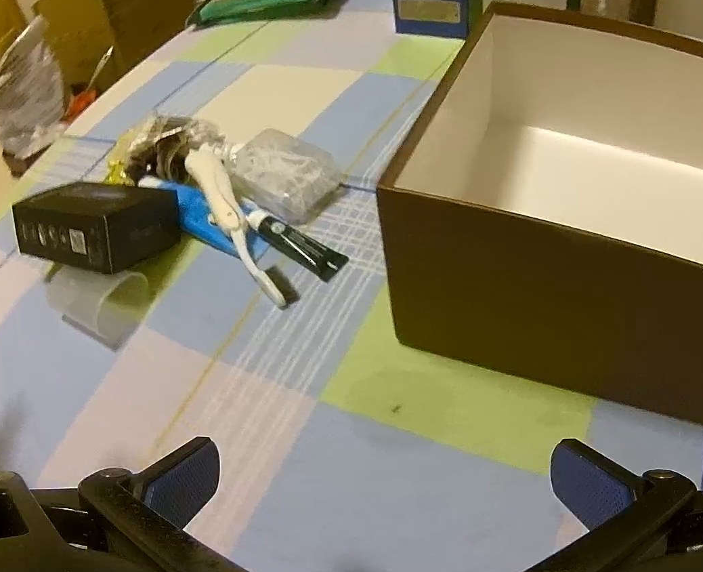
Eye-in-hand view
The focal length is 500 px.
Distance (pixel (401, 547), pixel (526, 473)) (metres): 0.07
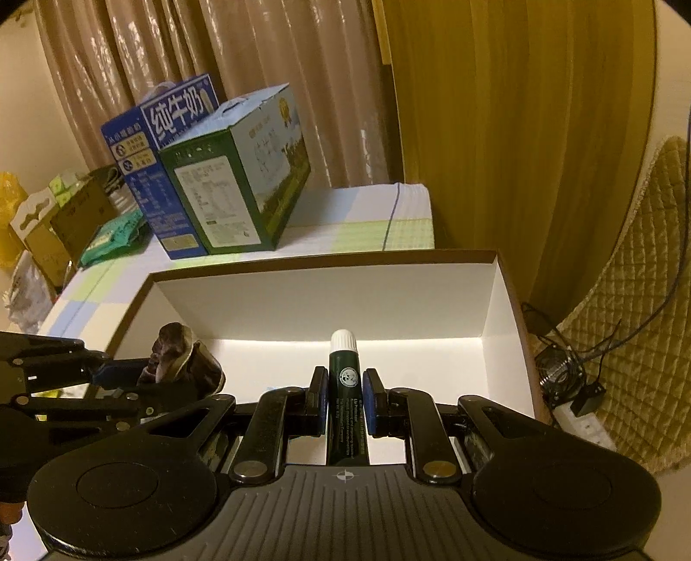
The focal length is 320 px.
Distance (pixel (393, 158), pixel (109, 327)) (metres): 1.22
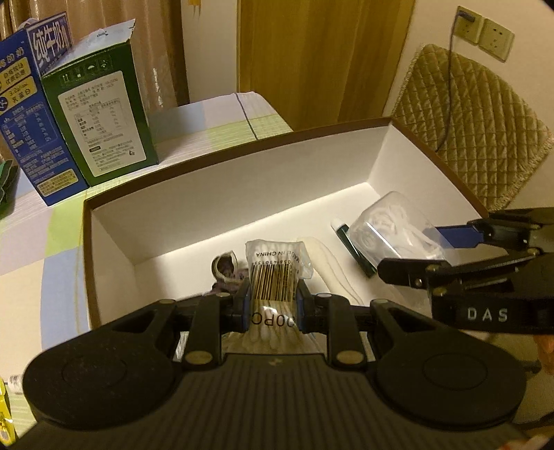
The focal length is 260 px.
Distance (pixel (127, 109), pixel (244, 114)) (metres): 0.23
